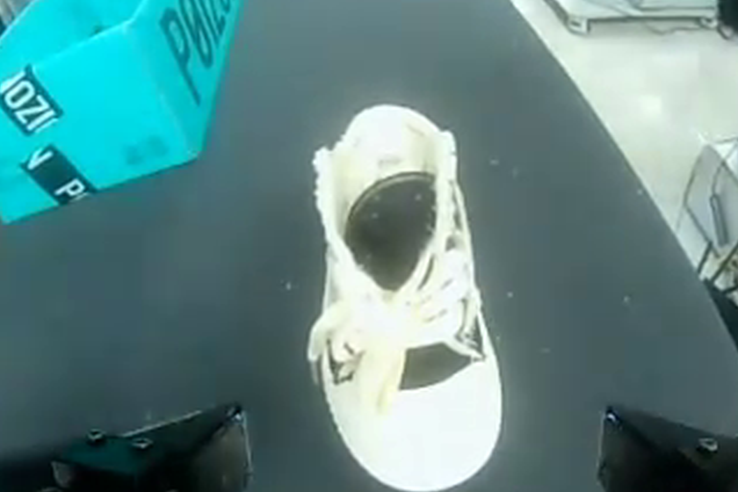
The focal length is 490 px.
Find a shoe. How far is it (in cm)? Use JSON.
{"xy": [404, 363], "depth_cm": 23.0}
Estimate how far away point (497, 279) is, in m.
0.327
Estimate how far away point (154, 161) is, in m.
0.413
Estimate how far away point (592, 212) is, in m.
0.353
